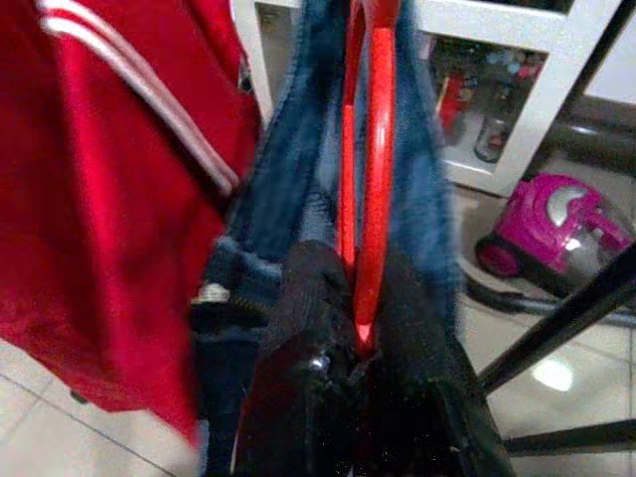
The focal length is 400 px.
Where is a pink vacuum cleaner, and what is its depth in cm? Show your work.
Location: (559, 231)
Endpoints: (529, 280), (593, 189)
Apparent size = sqrt((593 - 529)^2 + (280 - 189)^2) = 111 px
Actual size: about 23.1 cm
Depth = focal length * actual size / apparent size = 400 * 23.1 / 111 = 83.2 cm
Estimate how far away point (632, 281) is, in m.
0.22
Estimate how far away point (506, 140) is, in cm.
97.0
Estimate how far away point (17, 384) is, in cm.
86.9
